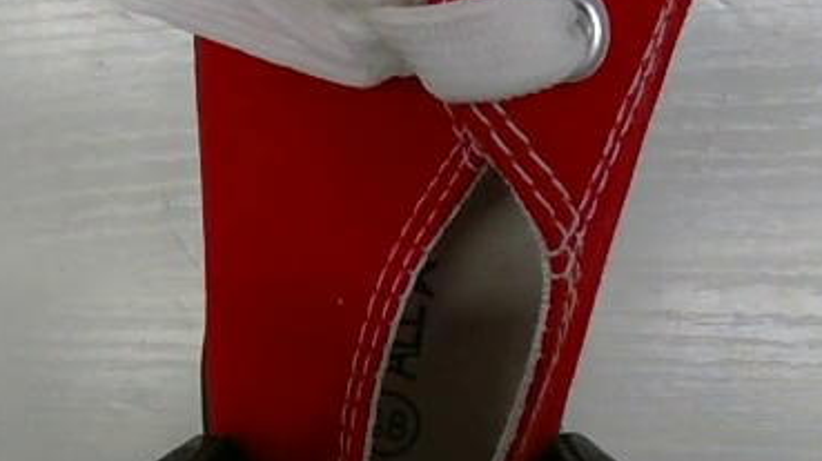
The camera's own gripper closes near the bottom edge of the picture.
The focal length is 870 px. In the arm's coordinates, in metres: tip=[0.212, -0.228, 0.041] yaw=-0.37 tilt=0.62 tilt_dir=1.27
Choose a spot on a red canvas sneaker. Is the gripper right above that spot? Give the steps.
Red canvas sneaker: pixel (428, 14)
Where the gripper would land: (388, 450)
Gap right in the picture ≈ 0.008 m
Gap up in the picture ≈ 0.067 m
Picture right, in the arm's axes = (cos(yaw), sin(yaw)) = (cos(-0.37), sin(-0.37)) = (0.932, -0.362)
Picture up, in the arm's axes = (-sin(yaw), cos(yaw)) = (0.362, 0.932)
Move = gap right · picture right + gap up · picture up = 0.008 · (0.932, -0.362) + 0.067 · (0.362, 0.932) = (0.032, 0.060) m
Goal = tip + move = (0.212, -0.228) + (0.032, 0.060) = (0.244, -0.168) m
Length of the move = √(0.032² + 0.060²) = 0.068 m
Lined up (within 0.02 m)? 0.068 ≥ 0.02, so no
